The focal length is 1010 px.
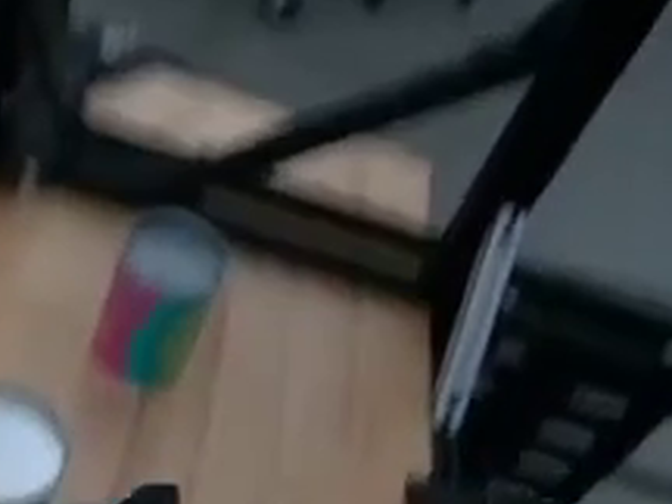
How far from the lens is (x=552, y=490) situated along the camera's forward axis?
881mm

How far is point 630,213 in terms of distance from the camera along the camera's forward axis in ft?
9.206

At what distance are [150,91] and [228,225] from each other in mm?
168

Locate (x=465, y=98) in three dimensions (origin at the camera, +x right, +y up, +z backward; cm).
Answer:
(8.1, 9.7, -67.0)

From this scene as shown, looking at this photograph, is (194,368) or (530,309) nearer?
(194,368)

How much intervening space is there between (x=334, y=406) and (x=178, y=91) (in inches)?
13.05

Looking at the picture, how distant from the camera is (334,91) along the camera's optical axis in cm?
274.3

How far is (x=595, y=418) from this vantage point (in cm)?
82.7

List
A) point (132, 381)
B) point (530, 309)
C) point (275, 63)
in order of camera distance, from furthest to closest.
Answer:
point (275, 63) > point (530, 309) > point (132, 381)

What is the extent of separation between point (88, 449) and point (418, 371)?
0.258 metres

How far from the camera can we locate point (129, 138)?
76.1 centimetres

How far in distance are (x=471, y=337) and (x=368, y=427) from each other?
10.1 centimetres

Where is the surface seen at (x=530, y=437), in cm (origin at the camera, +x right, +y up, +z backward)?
(16.2, -15.6, -84.6)

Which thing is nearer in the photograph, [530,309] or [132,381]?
[132,381]

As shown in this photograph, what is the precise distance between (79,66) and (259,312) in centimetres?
22.9

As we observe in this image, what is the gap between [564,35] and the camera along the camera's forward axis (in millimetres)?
637

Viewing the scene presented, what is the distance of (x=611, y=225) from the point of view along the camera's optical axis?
8.956 feet

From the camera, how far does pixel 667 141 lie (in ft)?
10.488

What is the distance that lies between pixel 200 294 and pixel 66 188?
0.195 m

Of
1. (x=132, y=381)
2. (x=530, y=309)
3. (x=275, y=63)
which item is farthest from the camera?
(x=275, y=63)

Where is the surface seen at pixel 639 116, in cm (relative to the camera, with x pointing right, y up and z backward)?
(92.8, 40.6, -324.8)

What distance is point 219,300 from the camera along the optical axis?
704 millimetres
